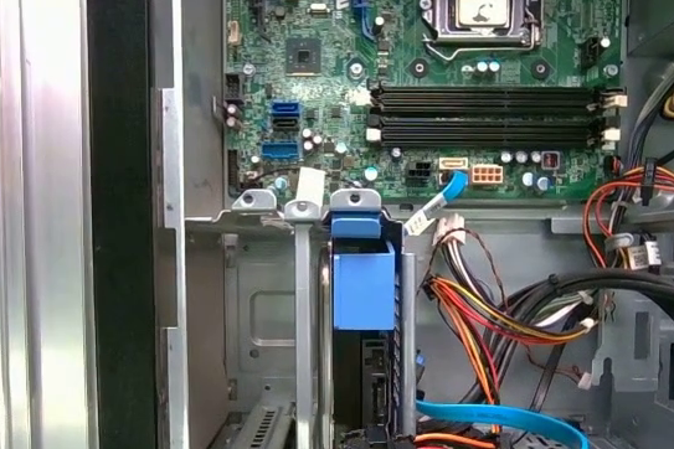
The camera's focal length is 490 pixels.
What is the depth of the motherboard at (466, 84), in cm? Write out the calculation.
True span ~ 24.7 cm
Edge pixels: (225, 84), (621, 84)
Apparent span = 621 - 225 = 396 px
Depth = focal length * true span / apparent span = 490 * 24.7 / 396 = 30.6 cm
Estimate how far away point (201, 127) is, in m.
0.27
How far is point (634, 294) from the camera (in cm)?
27.0
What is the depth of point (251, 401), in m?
0.33
